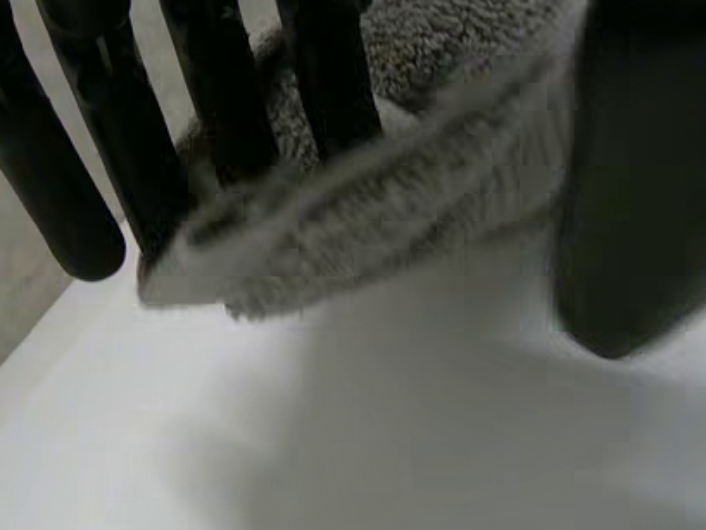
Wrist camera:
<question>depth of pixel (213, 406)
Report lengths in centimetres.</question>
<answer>approx. 23.7cm</answer>
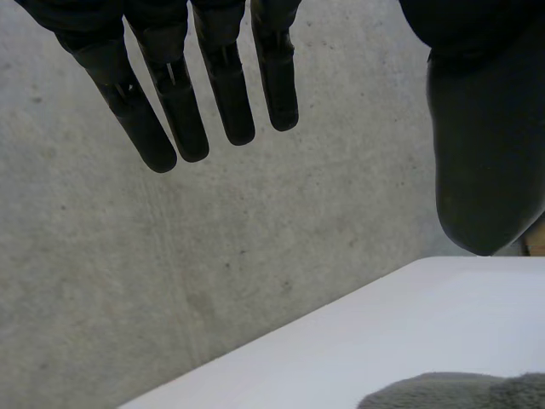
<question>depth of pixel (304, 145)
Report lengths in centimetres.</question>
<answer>approx. 75.9cm</answer>
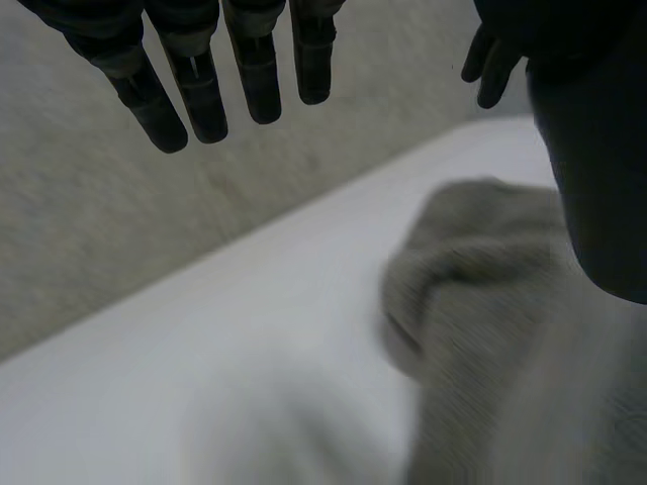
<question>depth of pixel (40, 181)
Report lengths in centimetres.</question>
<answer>approx. 56.4cm</answer>
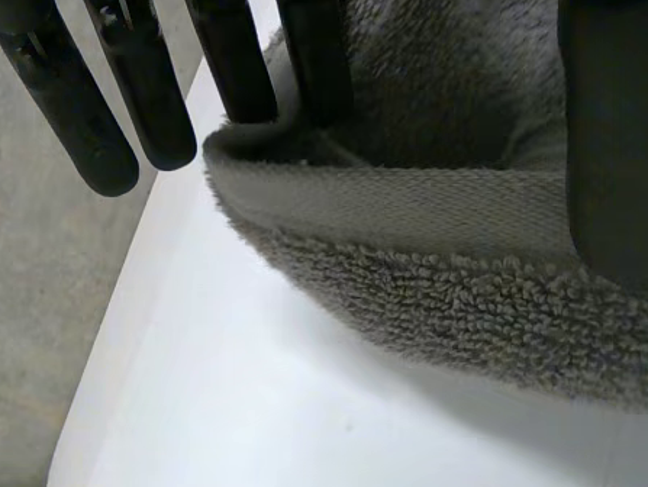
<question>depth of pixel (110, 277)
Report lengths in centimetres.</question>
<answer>approx. 59.6cm</answer>
